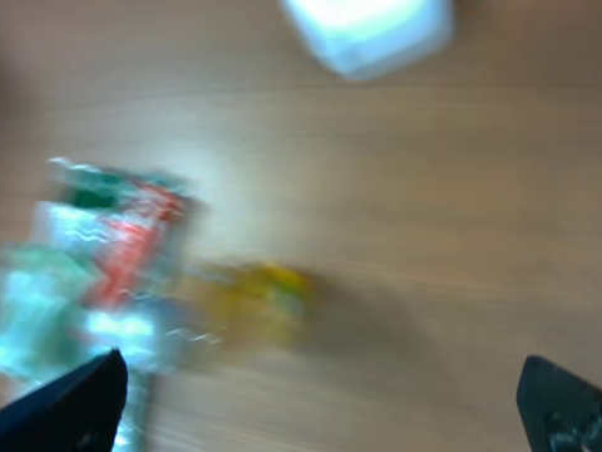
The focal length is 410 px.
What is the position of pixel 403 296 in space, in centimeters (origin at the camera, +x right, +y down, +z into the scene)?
(7.5, 5.2, 29.5)

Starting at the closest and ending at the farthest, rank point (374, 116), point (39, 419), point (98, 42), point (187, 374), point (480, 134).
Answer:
point (39, 419) → point (480, 134) → point (374, 116) → point (187, 374) → point (98, 42)

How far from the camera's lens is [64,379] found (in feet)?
0.258

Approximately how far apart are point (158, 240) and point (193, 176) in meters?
0.066

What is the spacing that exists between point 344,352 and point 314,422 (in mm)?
59

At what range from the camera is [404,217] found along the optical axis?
30.0 cm

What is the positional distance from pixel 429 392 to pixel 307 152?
0.666 feet

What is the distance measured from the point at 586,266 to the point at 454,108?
14.1 cm

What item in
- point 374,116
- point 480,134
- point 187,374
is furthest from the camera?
point 187,374

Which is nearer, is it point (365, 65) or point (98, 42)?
point (365, 65)

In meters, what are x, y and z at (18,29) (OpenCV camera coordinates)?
(-0.315, -0.219, 0.466)

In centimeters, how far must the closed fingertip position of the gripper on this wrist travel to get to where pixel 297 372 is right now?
23.6

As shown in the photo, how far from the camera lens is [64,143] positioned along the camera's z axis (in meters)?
0.425

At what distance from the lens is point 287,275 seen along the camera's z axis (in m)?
0.321

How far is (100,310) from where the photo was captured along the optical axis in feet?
1.186

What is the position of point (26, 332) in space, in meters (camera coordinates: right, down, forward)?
(-0.229, 0.089, 0.351)

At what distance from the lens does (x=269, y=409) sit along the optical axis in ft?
1.057

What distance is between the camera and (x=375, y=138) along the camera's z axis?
31.4 centimetres

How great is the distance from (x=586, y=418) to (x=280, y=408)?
11.07 inches

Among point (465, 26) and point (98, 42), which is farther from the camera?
point (98, 42)

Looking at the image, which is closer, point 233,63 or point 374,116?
point 374,116

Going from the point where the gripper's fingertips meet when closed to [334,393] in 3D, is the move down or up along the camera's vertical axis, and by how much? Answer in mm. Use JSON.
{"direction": "down", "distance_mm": 92}

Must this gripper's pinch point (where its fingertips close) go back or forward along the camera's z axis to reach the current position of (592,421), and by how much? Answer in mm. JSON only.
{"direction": "back", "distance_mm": 28}

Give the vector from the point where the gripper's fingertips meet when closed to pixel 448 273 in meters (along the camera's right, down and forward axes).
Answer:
(0.101, -0.001, 0.191)

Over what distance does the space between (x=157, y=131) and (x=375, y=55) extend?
8.29 inches

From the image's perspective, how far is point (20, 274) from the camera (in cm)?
35.6

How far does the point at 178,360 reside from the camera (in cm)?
35.4
